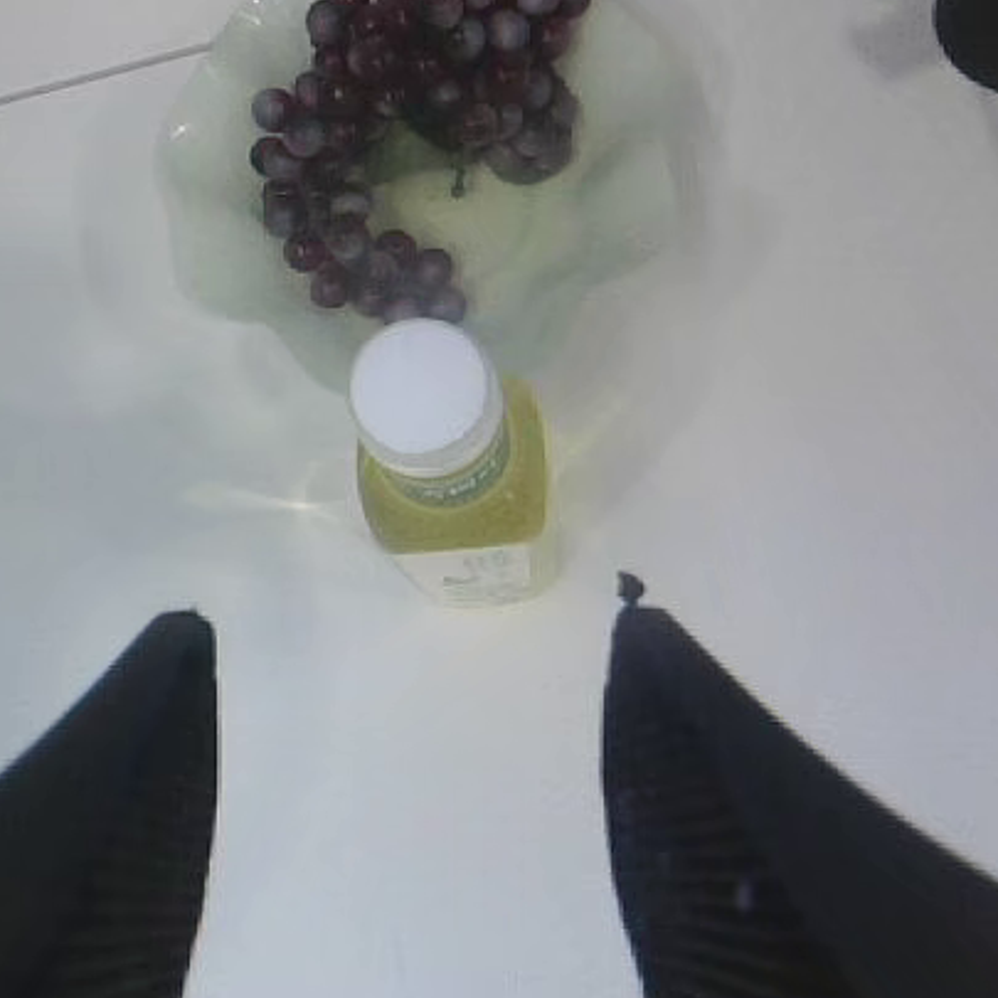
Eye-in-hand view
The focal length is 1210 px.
Question: With scissors working up from the picture's bottom, which of the bottle seen at x=442, y=476 or the grapes seen at x=410, y=102 do they reach first?
Answer: The bottle.

Question: Were the two exactly the same model, which would appear tinier in this gripper's view, the grapes seen at x=410, y=102 or the bottle seen at x=442, y=476?
Answer: The grapes.

